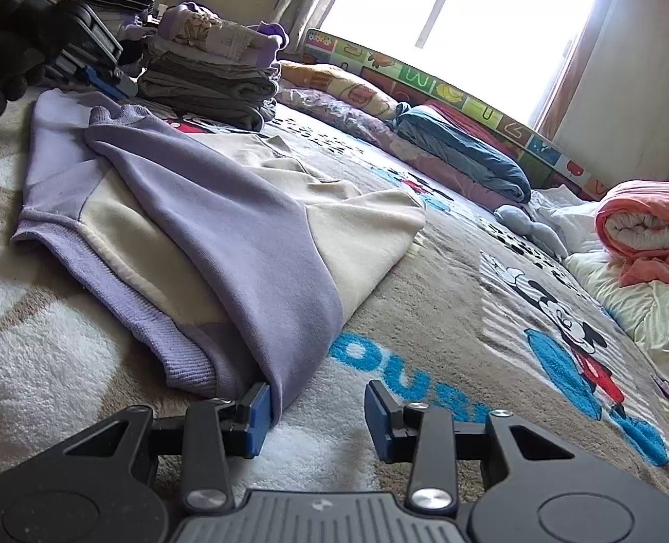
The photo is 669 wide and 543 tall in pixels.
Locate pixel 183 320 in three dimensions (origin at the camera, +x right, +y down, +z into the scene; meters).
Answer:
(-0.065, 0.020, 0.156)

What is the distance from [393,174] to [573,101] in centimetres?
131.2

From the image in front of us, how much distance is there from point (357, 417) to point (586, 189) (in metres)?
1.859

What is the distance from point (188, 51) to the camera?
535 mm

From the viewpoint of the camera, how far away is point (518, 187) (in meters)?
1.234

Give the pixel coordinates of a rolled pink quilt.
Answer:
[668,234]

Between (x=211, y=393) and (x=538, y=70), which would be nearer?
(x=211, y=393)

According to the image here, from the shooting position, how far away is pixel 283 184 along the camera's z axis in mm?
364

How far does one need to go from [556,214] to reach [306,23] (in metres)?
1.464

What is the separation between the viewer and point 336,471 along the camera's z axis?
12.8cm

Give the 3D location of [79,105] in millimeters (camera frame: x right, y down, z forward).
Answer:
(-316, -218, 375)

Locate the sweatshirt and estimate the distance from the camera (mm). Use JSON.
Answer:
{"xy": [221, 219], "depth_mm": 204}

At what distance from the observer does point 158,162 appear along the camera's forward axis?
0.843ft

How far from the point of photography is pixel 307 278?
20.1 cm

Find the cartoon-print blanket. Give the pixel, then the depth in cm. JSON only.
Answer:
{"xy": [452, 321], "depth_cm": 28.5}

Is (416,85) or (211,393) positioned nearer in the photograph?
(211,393)

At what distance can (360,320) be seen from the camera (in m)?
0.225

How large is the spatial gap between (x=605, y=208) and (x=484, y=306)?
708 mm

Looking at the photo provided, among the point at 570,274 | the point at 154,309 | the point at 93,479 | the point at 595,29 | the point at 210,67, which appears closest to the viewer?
the point at 93,479

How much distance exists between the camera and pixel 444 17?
1.588m
